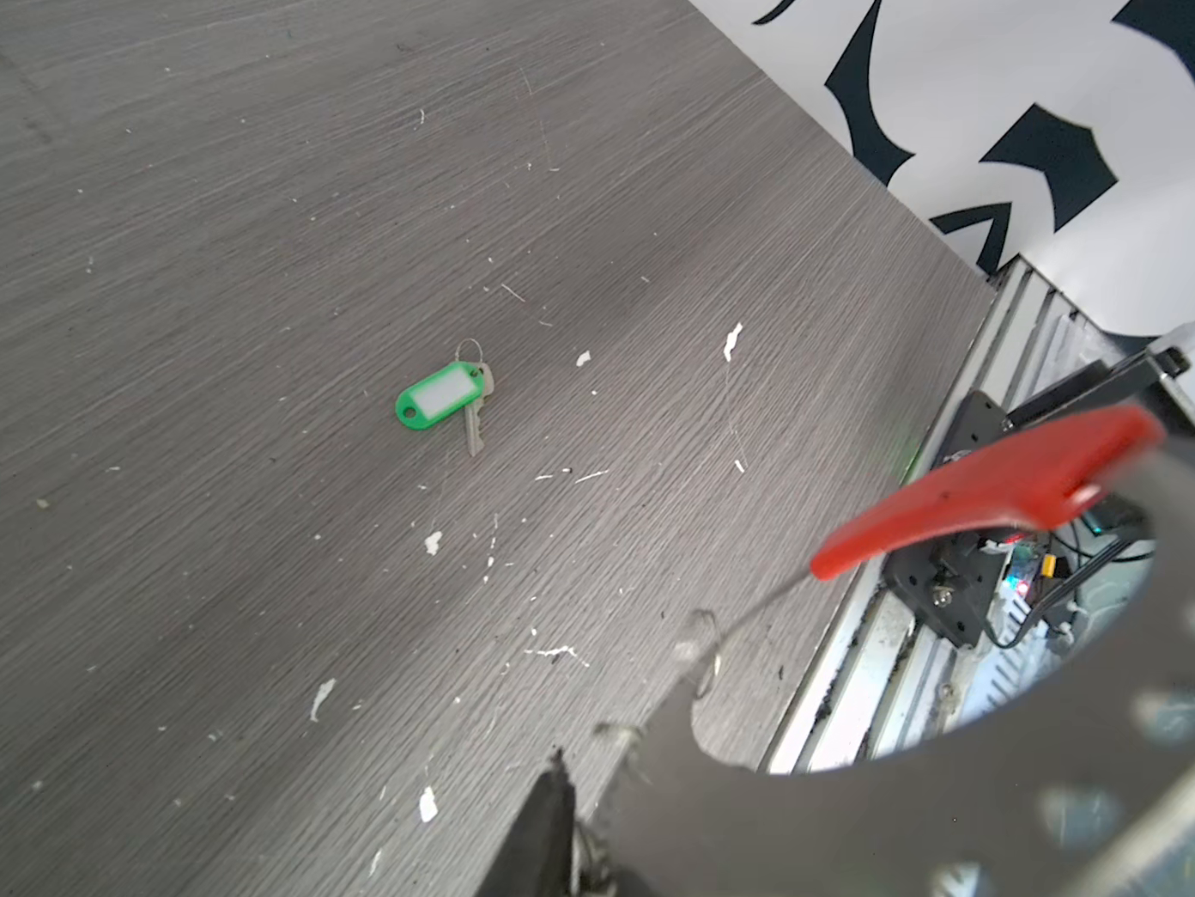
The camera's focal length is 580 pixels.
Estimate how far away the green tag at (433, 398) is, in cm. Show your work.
Physical size ~ 5.0 cm
Opposite edges: (398, 419), (483, 370)
Size in pixels = sqrt((483 - 398)**2 + (419 - 370)**2) = 98 px
Depth = focal length * physical size / size in pixels = 580 * 5.0 / 98 = 29.6 cm
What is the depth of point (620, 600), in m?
0.300
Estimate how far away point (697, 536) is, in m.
0.331
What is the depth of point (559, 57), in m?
0.452
